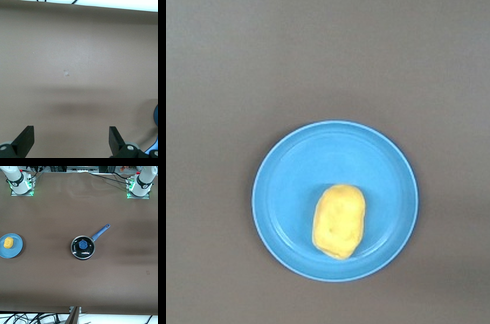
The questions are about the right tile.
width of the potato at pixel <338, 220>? 5.8 centimeters wide.
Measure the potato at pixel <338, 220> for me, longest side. 8.4 centimeters.
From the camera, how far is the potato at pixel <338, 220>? That's 52.0 centimeters.
